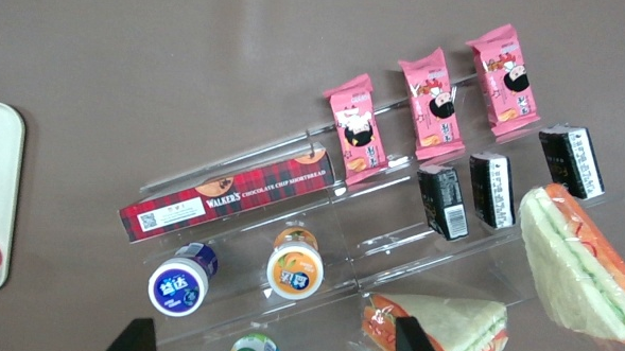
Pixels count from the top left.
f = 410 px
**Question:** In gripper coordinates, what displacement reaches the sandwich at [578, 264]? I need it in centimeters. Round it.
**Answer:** right: 25cm, down: 4cm, forward: 19cm

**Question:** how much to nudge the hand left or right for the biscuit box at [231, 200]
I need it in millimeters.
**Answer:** left: 71mm

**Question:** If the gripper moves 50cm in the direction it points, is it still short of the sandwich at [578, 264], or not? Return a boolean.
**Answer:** false

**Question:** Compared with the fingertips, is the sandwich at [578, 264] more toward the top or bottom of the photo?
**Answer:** top

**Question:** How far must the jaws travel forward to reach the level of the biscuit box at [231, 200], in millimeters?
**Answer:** 292mm

